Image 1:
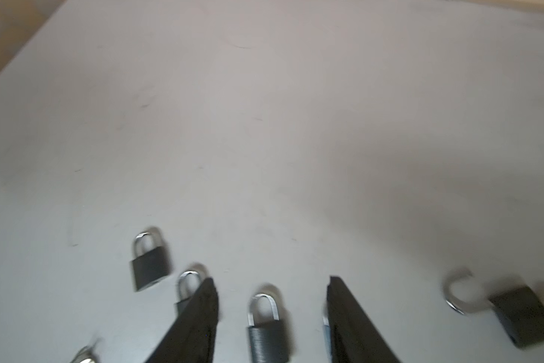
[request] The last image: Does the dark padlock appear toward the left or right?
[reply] left
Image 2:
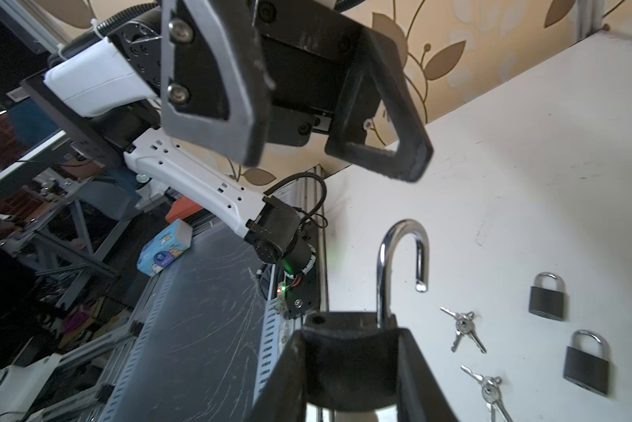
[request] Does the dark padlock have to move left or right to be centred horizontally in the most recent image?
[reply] left
